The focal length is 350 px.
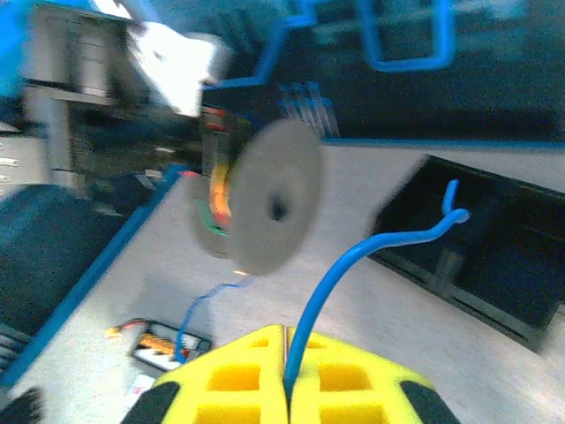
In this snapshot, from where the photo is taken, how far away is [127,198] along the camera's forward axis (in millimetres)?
859

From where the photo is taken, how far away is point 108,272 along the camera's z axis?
2.505ft

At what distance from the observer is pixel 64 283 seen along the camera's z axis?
2.498 feet

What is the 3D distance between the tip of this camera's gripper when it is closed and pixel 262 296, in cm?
49.4

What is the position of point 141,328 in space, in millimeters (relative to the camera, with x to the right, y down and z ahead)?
(-258, 204, 623)

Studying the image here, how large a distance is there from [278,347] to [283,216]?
0.341m

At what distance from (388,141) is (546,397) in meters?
0.496

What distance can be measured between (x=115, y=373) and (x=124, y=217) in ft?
1.313

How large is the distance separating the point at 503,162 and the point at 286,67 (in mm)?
440

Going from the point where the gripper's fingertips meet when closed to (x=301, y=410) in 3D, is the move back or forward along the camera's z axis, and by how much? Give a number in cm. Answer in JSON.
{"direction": "back", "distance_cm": 3.6}

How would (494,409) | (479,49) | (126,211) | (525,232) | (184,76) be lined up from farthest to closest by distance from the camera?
(126,211)
(479,49)
(525,232)
(494,409)
(184,76)

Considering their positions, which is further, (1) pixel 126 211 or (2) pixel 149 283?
(1) pixel 126 211

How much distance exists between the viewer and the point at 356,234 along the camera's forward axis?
586 millimetres

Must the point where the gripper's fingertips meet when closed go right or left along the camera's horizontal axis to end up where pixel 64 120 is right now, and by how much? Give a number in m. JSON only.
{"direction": "left", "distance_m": 0.158}

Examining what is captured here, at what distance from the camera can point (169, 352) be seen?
0.543m

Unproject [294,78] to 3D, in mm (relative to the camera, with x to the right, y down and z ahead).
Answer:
(22, -285, 714)

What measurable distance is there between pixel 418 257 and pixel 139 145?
0.409 m

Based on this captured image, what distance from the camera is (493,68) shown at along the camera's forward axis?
1.732 feet

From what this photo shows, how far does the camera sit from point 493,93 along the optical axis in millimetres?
556

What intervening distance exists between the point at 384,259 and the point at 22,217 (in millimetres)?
687

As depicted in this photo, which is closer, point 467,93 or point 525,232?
point 525,232

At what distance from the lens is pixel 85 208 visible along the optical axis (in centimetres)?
77.5

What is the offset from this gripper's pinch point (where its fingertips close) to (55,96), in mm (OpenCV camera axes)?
(-160, -117, 144)

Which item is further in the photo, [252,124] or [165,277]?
[165,277]

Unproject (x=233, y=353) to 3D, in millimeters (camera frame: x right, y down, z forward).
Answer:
(-11, 30, 74)

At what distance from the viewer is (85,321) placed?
68.9cm

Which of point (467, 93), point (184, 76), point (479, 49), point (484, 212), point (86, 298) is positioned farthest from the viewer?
point (86, 298)
